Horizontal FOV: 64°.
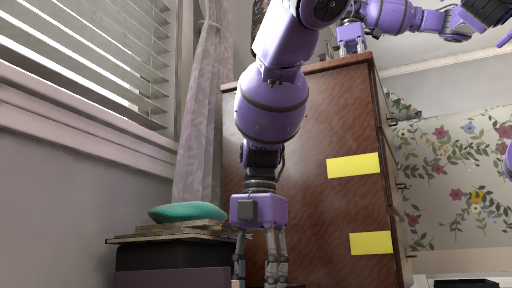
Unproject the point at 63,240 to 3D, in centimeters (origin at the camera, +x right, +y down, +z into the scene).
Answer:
(-34.0, 17.0, 73.0)

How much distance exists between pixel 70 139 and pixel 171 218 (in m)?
0.23

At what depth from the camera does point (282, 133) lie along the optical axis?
0.69m

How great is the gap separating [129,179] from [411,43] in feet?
13.29

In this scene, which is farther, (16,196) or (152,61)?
(152,61)

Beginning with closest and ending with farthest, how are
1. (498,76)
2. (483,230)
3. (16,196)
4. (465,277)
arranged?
(16,196)
(483,230)
(465,277)
(498,76)

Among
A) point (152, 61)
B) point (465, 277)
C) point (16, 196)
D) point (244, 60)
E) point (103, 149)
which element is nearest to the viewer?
point (16, 196)

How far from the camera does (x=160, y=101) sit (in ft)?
3.81

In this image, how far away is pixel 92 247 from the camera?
79.0 cm

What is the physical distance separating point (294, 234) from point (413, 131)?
27.25 inches

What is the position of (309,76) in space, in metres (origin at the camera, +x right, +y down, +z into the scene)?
(0.133, -0.167, 1.024)

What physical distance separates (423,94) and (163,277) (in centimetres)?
456.2

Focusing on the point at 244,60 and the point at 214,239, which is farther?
the point at 244,60

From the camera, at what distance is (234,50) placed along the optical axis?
5.269ft

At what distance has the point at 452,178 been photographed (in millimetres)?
1311

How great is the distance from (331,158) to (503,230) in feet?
2.17

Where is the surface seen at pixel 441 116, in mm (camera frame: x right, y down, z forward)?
(633, -94, 1411)

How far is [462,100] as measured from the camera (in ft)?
14.67

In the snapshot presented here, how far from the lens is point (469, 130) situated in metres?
1.33

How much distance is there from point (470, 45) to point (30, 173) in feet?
15.41

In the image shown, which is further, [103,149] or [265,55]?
[103,149]

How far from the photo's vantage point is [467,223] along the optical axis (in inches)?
49.72

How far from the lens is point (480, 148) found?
4.273 ft
